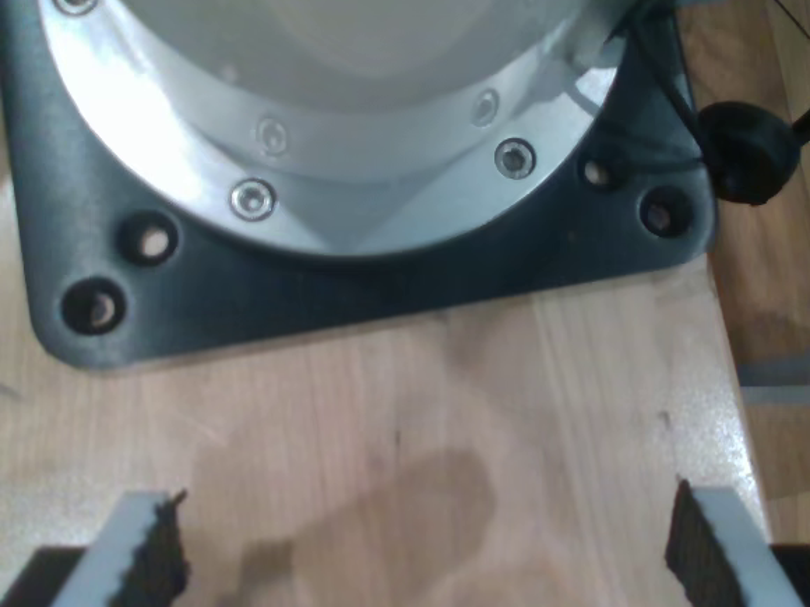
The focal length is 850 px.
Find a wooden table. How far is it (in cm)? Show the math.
Position in the image: (419, 402)
Edges: (12, 387), (747, 440)
Apparent size = √((747 - 12)² + (440 - 387)²) = 737 px
True size ≈ 15.9 cm
Distance from the camera = focal length · true size / apparent size = 850 · 15.9 / 737 = 18.3 cm
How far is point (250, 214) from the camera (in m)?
0.162
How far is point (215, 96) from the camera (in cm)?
10.6
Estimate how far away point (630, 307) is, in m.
0.196
